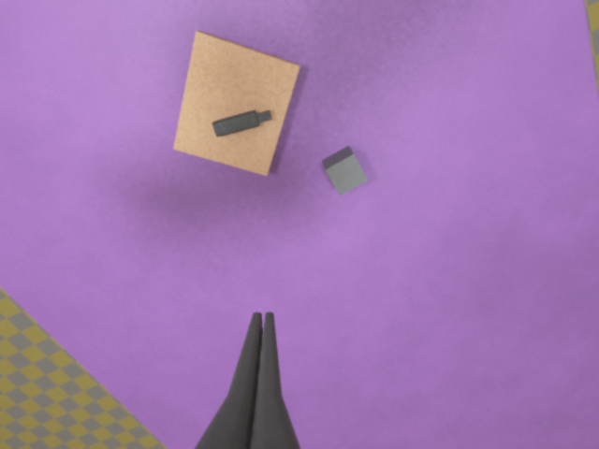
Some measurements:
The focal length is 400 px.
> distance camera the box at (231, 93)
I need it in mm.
349 mm
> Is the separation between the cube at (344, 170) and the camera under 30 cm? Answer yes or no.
no
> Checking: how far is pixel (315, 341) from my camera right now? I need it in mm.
505 mm
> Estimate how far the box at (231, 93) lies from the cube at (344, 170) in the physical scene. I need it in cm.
12.2 cm
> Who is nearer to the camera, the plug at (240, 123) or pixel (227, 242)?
the plug at (240, 123)
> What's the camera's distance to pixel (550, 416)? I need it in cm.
59.1 cm
